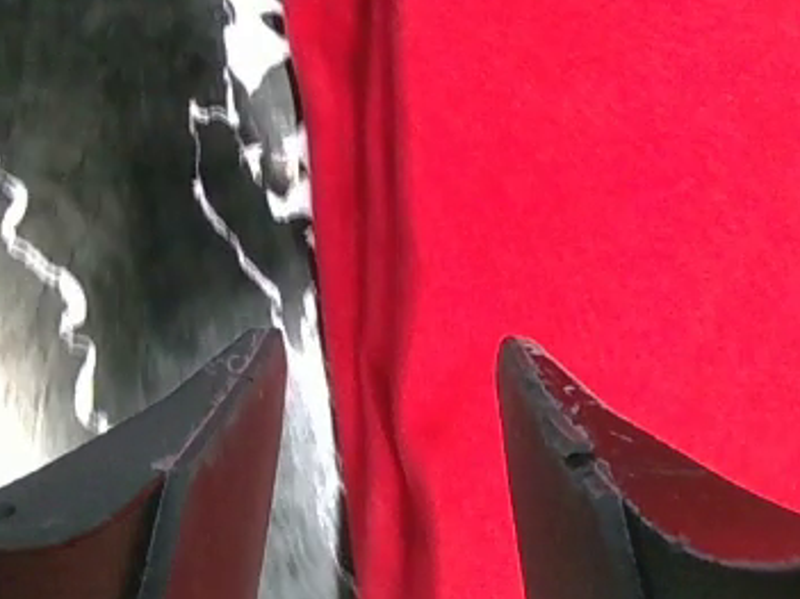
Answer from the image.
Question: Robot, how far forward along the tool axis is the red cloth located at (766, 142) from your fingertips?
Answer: 0.068 m

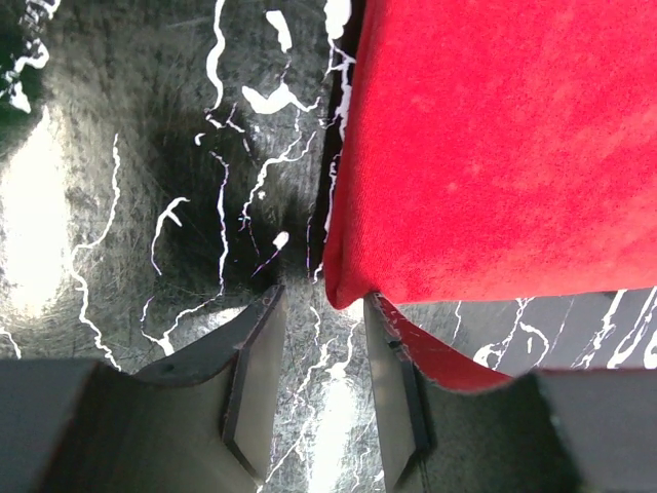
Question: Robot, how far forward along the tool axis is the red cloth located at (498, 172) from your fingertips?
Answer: 0.040 m

